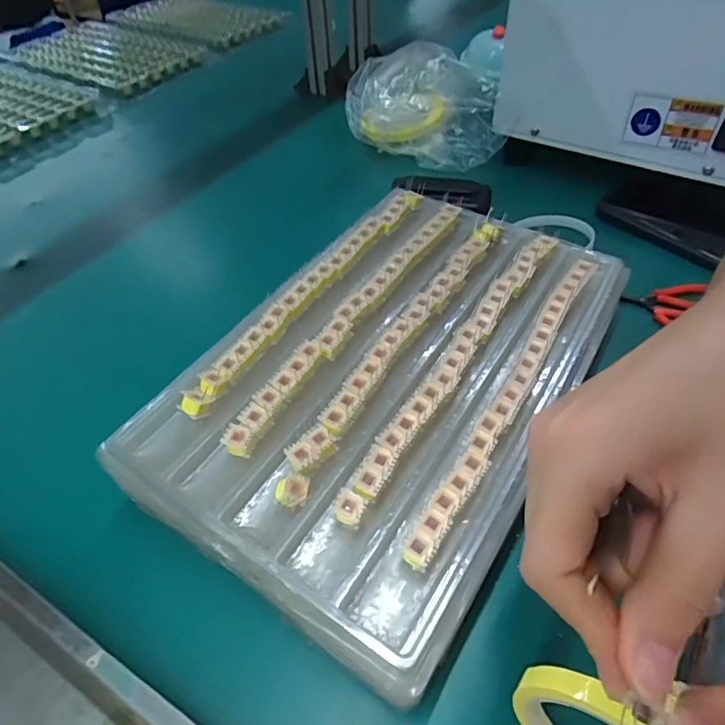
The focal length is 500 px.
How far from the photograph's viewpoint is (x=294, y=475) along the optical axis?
0.871 feet

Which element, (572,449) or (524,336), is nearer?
(572,449)

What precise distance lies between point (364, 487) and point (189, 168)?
0.589m

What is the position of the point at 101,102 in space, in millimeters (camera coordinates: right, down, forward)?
(-403, -400, 770)

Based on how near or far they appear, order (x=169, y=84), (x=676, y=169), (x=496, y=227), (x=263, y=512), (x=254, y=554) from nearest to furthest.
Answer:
(x=254, y=554) < (x=263, y=512) < (x=496, y=227) < (x=676, y=169) < (x=169, y=84)

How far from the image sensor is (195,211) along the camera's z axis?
68.7cm

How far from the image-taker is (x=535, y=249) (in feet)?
1.240

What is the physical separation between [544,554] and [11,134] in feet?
2.705

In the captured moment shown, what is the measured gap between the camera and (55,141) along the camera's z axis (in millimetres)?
719

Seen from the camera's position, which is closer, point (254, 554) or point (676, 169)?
point (254, 554)

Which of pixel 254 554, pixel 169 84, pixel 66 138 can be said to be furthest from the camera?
pixel 169 84

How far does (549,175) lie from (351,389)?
0.397 meters

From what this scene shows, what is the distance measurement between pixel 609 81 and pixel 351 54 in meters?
0.434

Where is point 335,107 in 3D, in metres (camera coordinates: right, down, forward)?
(-0.040, -0.370, 0.724)

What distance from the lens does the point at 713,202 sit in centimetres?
48.3

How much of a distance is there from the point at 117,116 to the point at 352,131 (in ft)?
1.238

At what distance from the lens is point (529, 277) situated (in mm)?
361

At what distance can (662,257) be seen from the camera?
492mm

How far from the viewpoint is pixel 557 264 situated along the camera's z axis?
37.6 centimetres

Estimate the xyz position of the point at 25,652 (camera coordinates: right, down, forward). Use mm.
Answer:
(-186, 160, 275)

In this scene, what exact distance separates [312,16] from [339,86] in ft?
0.305

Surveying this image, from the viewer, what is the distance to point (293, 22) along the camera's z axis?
986 mm

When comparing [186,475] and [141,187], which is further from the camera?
[141,187]
